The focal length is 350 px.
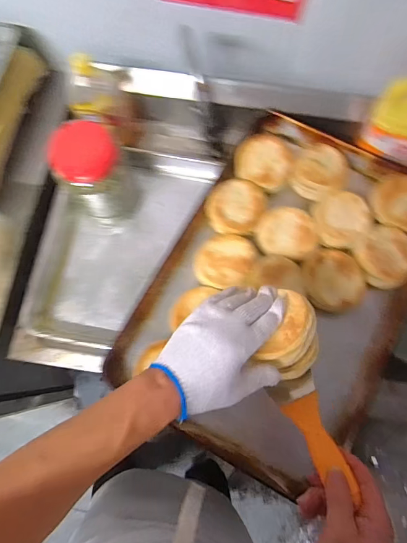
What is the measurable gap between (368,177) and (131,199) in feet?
1.553

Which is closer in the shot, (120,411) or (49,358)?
(120,411)

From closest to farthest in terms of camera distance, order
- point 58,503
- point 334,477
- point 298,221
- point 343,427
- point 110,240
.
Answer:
point 58,503 → point 334,477 → point 343,427 → point 298,221 → point 110,240

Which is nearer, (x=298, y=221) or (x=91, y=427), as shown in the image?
(x=91, y=427)

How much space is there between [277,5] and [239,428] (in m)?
0.741

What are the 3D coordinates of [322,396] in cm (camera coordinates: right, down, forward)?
(20.7, 21.7, 60.4)

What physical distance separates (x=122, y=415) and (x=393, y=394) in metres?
0.532

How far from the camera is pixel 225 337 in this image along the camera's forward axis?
382mm

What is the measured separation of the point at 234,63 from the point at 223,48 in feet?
0.115

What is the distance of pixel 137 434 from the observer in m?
0.338

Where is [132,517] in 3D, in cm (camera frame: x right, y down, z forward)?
(-14.2, 48.8, 69.0)

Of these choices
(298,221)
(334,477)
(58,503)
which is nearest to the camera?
(58,503)

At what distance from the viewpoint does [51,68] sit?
79.0cm

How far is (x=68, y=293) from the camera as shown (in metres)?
0.697

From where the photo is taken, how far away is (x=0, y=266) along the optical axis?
0.629 meters

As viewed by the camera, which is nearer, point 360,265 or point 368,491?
point 368,491

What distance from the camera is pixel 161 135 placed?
0.836m

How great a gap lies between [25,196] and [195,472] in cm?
111.8

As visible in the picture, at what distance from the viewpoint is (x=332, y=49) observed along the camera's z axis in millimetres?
664

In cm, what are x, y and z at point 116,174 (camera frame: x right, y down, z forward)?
(-16.1, -17.9, 64.3)

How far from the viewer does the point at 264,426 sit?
2.045ft

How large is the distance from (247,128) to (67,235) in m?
0.435

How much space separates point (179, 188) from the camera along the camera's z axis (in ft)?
2.322
